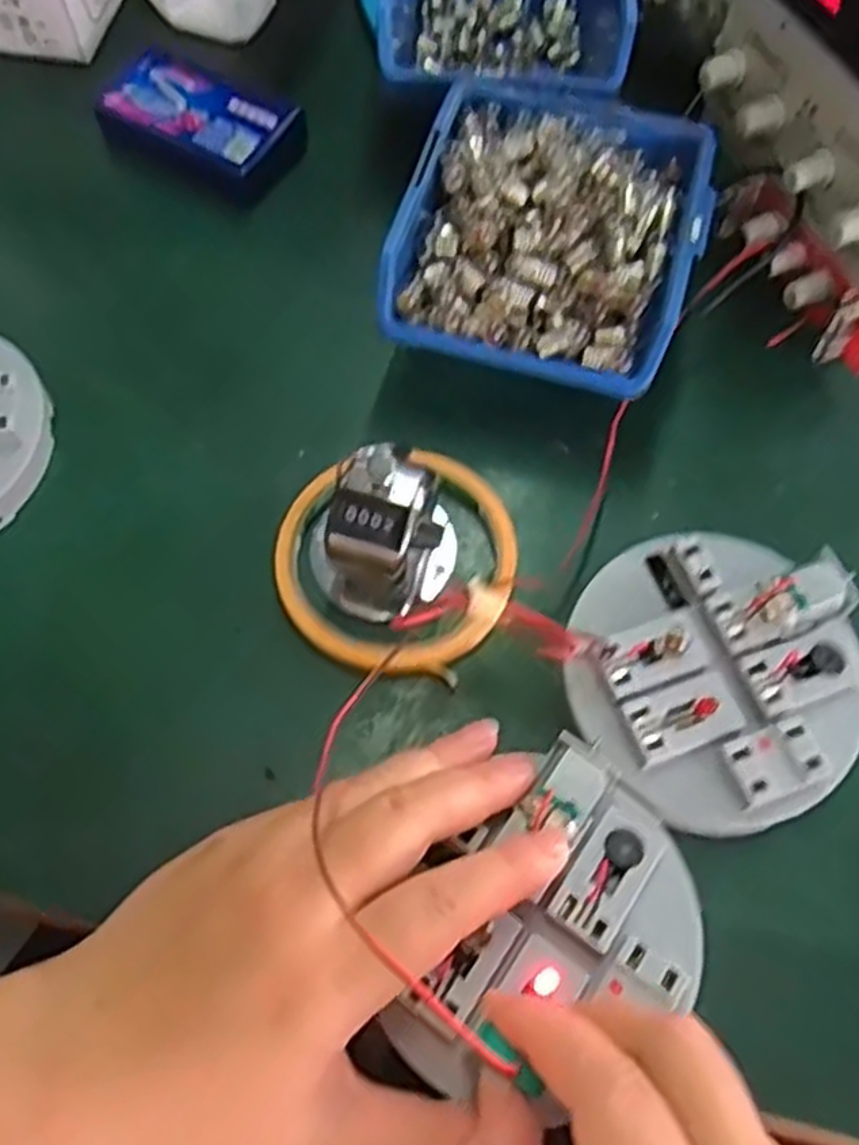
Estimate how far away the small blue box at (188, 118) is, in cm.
44.1
